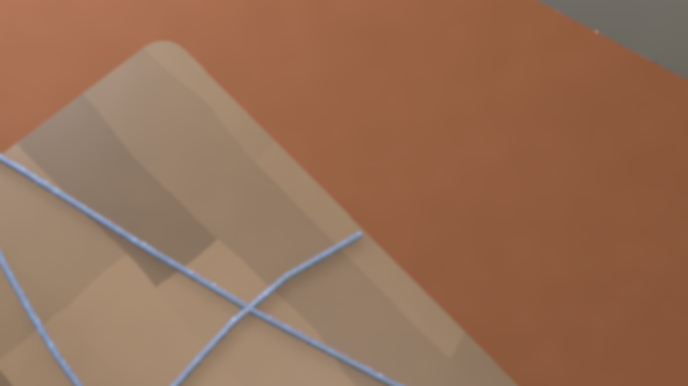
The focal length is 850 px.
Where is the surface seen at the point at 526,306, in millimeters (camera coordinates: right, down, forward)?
(86, 54, 405)

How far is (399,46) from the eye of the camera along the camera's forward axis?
44.3 cm

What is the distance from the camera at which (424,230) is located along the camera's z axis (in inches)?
16.15

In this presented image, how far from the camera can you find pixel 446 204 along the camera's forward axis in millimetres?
417

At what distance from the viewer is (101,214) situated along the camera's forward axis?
38.8 cm

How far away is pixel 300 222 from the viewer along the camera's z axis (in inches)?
15.81

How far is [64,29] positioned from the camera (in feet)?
1.369

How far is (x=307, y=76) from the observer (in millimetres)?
429

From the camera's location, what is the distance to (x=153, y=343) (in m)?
0.372

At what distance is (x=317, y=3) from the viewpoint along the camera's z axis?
1.458 feet

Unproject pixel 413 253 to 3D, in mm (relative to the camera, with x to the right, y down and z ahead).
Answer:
(33, 29, 405)

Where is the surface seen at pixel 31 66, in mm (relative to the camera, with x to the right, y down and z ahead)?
(-153, -62, 408)
